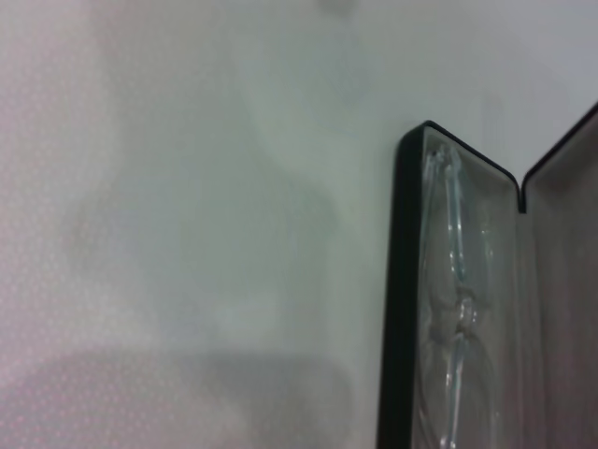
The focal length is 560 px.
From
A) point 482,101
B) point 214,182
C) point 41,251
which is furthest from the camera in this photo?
point 482,101

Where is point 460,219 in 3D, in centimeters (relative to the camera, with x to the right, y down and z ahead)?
(6.6, -0.3, 24.1)

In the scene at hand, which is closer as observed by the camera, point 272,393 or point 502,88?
point 272,393

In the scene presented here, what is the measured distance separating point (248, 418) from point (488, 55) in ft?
0.830

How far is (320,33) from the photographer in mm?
236

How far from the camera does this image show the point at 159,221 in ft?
0.538

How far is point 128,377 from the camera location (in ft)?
0.480

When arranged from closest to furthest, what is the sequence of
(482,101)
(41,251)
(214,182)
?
(41,251)
(214,182)
(482,101)

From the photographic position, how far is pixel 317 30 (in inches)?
9.24

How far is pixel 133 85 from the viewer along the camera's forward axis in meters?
0.172

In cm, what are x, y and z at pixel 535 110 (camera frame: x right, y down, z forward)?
(13.8, -6.9, 34.2)

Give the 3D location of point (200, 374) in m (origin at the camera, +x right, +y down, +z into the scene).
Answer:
(-0.029, 0.041, 0.159)

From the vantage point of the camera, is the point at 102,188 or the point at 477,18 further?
the point at 477,18

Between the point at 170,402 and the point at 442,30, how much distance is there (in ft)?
0.782

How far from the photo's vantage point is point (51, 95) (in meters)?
0.155

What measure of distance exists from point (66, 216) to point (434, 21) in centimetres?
22.5

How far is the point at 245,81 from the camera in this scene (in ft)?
0.660

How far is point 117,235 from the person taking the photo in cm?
15.5

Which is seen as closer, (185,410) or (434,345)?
(185,410)

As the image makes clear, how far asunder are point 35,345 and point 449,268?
153 millimetres

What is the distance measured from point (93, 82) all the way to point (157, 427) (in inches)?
3.83

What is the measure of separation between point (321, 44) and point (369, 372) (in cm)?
13.2

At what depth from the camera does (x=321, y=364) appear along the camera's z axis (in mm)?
187
